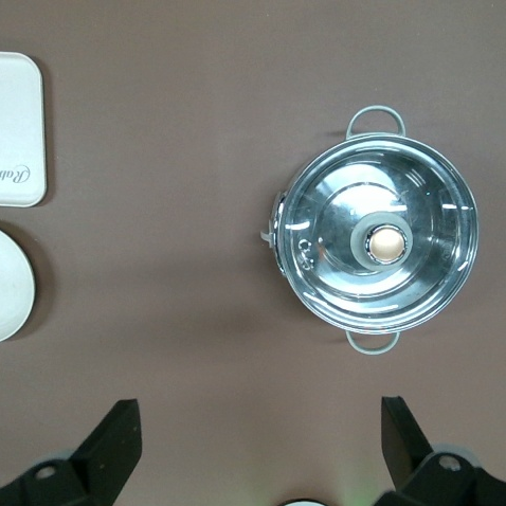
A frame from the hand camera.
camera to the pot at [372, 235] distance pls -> The pot sits about 45.1 cm away.
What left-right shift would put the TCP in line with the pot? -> Maybe 10.5 cm to the right.
